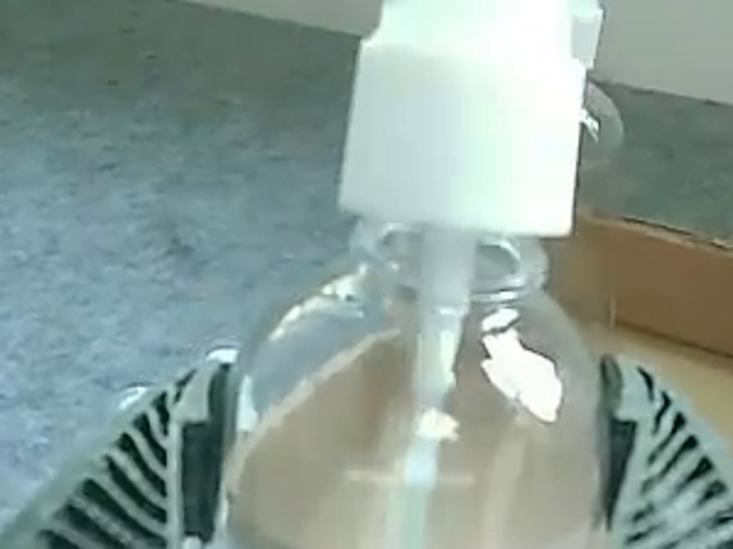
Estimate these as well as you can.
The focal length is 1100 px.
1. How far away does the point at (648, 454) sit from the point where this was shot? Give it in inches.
4.4 in
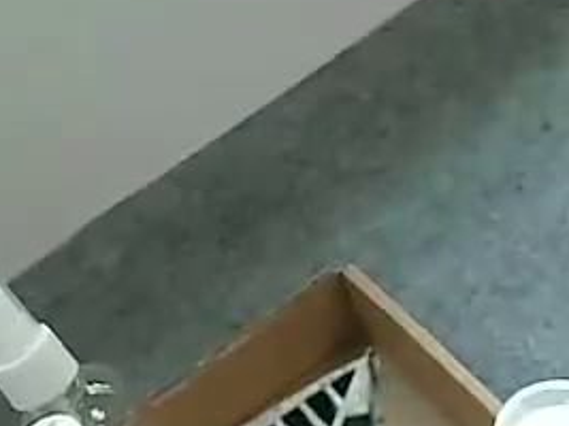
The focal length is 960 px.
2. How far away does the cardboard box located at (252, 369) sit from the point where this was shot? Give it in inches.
15.4 in
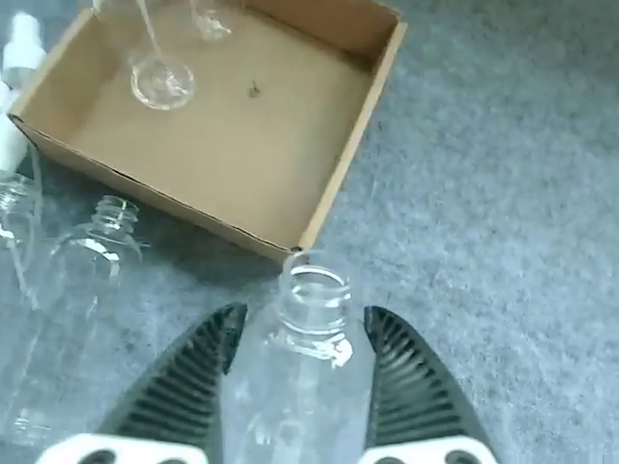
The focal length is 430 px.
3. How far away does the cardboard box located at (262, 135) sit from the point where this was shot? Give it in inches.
10.3 in
